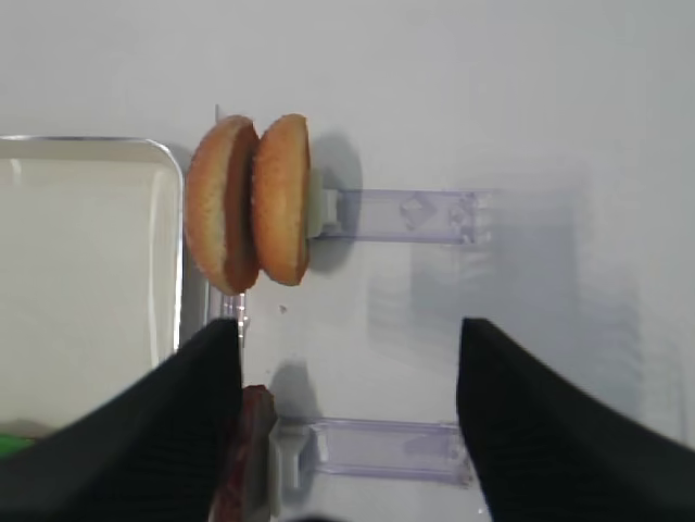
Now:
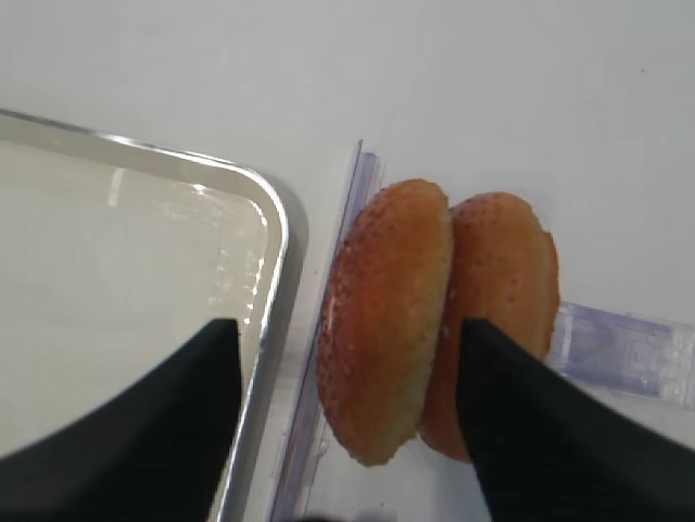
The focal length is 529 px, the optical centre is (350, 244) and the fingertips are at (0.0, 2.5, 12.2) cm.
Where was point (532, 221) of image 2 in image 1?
[296, 125]
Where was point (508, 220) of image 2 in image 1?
[280, 127]
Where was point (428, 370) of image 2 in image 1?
[221, 213]
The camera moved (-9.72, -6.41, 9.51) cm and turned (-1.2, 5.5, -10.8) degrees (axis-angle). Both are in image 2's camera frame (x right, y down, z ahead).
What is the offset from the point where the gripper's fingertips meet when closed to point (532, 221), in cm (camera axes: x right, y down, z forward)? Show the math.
In image 1: (296, 125)
Lens distortion: small
Without the rotation = (296, 125) rotated by (1.2, -5.5, 10.8) degrees = (269, 99)
Parallax in x = 269 - 532 = -263 px
Pixels from centre = 269 - 350 = -81 px
Depth = (focal length * move right - pixels from centre * move ahead) / parallax = (529 * (-9.72) - (-81) * 9.51) / (-263) = (-5141.88 - (-770.31)) / (-263) = -4371.57 / (-263) = 16.6 cm
Right of the camera = (x - centre x) * depth / focal length = (532 - 350) * 16.6 / 529 = 5.7 cm
Down from the camera = (y - centre y) * depth / focal length = (221 - 244) * 16.6 / 529 = -0.7 cm
From the fingertips = (right, down, depth) - fingertips = (5.7, -0.7, 16.6) - (0.0, 2.5, 12.2) = (5.7, -3.2, 4.4) cm
Between the fingers? no
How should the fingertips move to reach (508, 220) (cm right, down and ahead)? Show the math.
In image 1: (280, 127)
Lens distortion: small
Without the rotation = (280, 127) rotated by (1.2, -5.5, 10.8) degrees = (252, 97)
Parallax in x = 252 - 508 = -256 px
Pixels from centre = 252 - 350 = -98 px
Depth = (focal length * move right - pixels from centre * move ahead) / parallax = (529 * (-9.72) - (-98) * 9.51) / (-256) = (-5141.88 - (-931.98)) / (-256) = -4209.9 / (-256) = 16.4 cm
Right of the camera = (x - centre x) * depth / focal length = (508 - 350) * 16.4 / 529 = 4.9 cm
Down from the camera = (y - centre y) * depth / focal length = (220 - 244) * 16.4 / 529 = -0.7 cm
From the fingertips = (right, down, depth) - fingertips = (4.9, -0.7, 16.4) - (0.0, 2.5, 12.2) = (4.9, -3.2, 4.2) cm
Between the fingers? no
